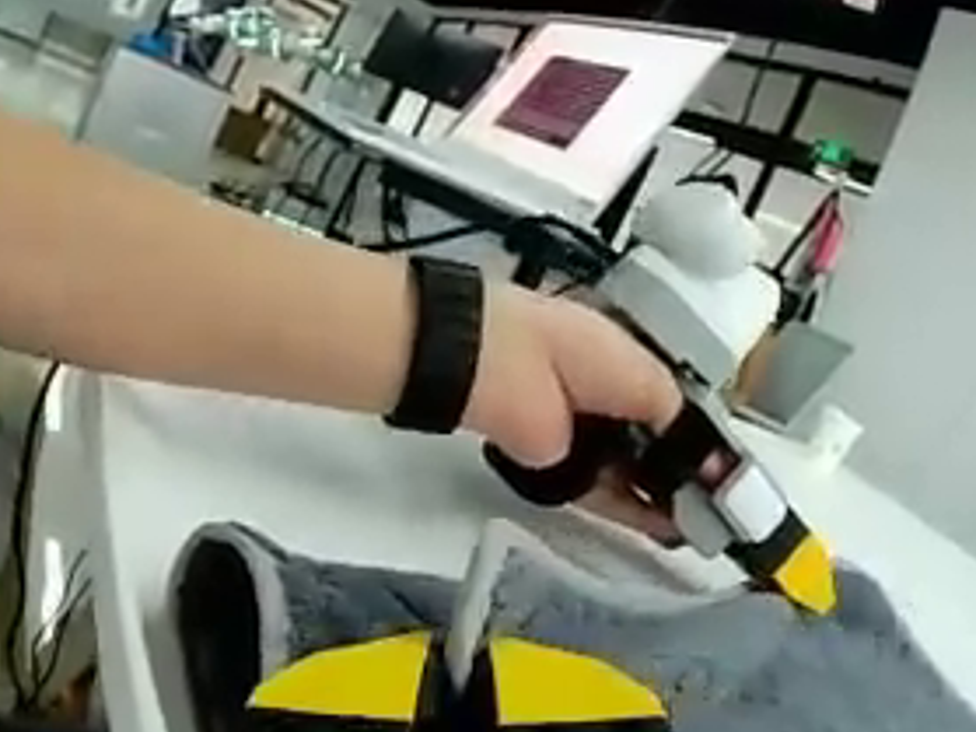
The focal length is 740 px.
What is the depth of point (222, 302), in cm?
23.4
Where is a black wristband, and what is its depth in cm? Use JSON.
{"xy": [446, 285], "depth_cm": 25.6}
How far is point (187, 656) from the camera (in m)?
0.148
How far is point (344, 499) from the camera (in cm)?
27.6
